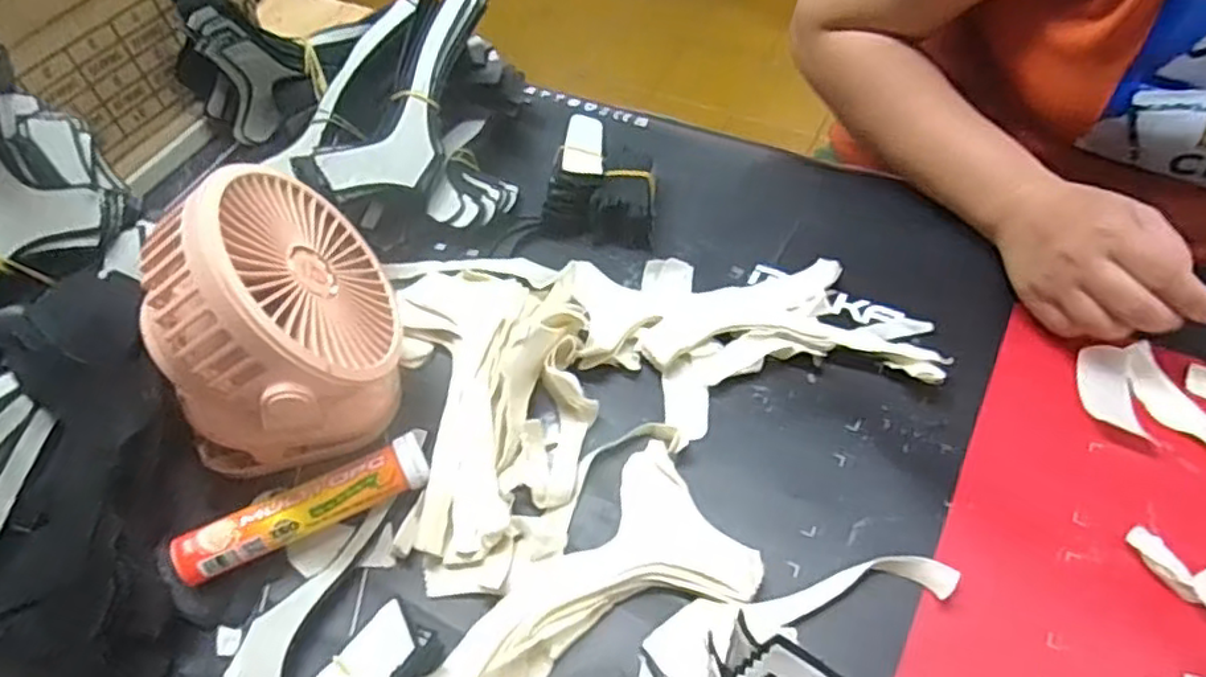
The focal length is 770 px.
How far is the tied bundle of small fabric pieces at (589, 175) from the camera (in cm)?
55.4
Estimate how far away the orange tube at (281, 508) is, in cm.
43.0
